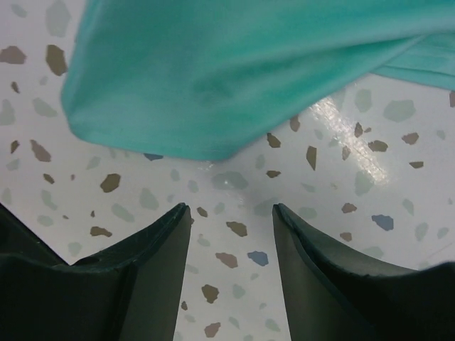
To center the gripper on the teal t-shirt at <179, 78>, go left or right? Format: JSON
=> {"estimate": "left"}
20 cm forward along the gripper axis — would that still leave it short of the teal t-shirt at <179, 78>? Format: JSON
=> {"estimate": false}
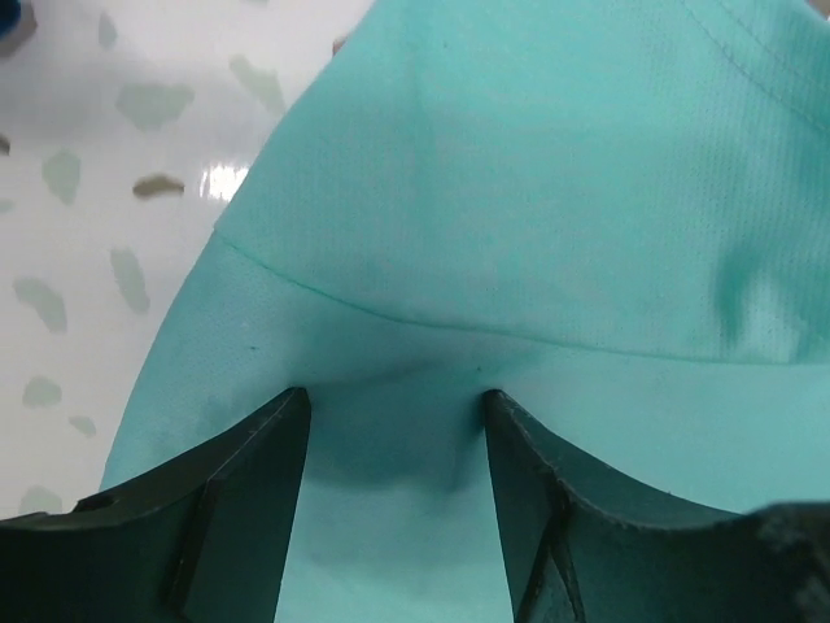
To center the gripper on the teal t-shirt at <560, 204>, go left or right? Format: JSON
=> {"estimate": "right"}
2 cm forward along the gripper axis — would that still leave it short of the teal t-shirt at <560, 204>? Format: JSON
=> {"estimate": true}
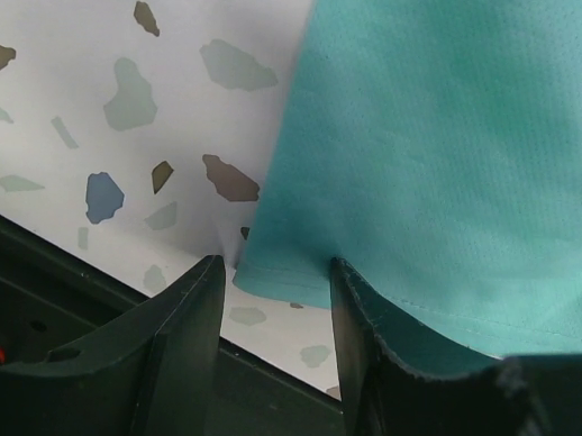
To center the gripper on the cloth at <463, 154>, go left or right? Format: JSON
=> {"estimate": "right"}
